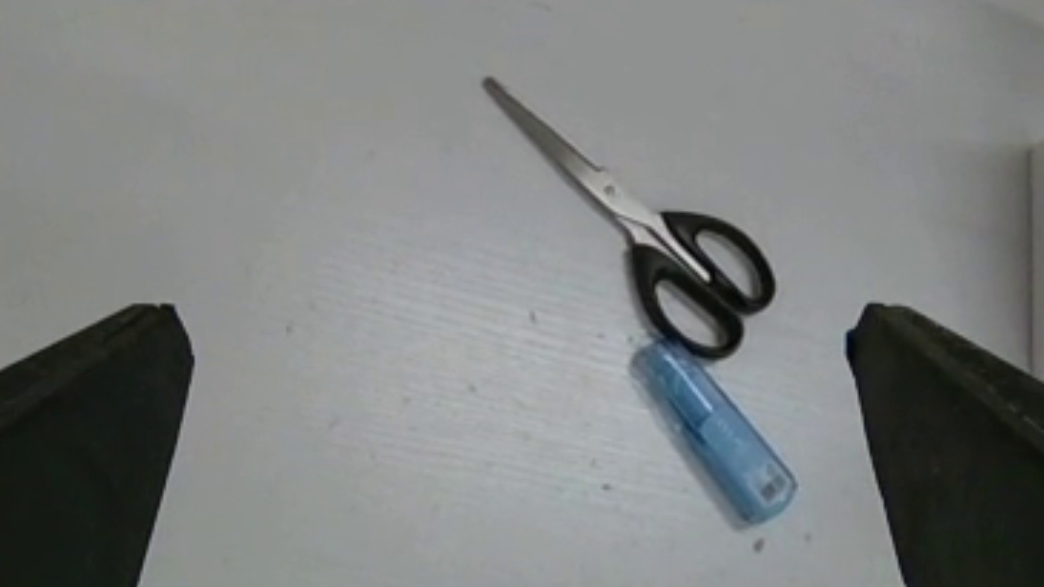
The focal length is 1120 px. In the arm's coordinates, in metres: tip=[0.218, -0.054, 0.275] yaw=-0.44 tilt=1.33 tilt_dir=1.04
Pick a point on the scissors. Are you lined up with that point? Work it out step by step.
Scissors: at (665, 259)
Where the gripper would land, going straight down: (254, 560)
Gap right in the image ≈ 0.157 m
Gap up in the image ≈ 0.130 m
Image right, in the arm's axes = (cos(yaw), sin(yaw)) = (cos(-0.44), sin(-0.44)) = (0.905, -0.426)
Image up, in the arm's axes = (-sin(yaw), cos(yaw)) = (0.426, 0.905)
Move = gap right · image right + gap up · image up = 0.157 · (0.905, -0.426) + 0.130 · (0.426, 0.905) = (0.197, 0.051) m
New position = tip + move = (0.218, -0.054) + (0.197, 0.051) = (0.415, -0.003) m
Length of the move = √(0.197² + 0.051²) = 0.203 m
Lined up (within 0.02 m)? 0.203 ≥ 0.02, so no
